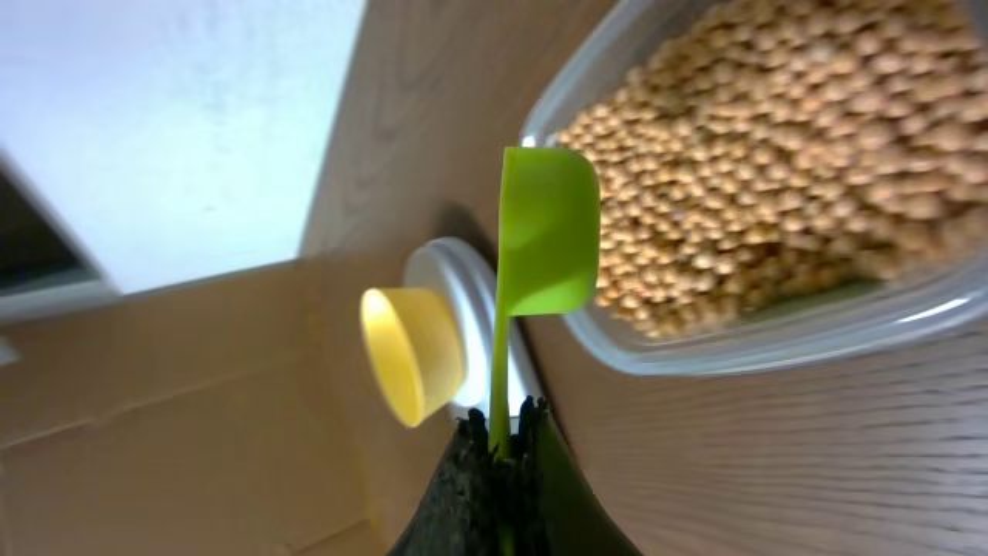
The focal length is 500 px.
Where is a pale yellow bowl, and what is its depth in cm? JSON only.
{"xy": [406, 315], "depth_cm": 37.9}
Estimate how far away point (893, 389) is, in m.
0.182
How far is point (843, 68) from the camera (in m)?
0.131
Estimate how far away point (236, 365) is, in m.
1.054
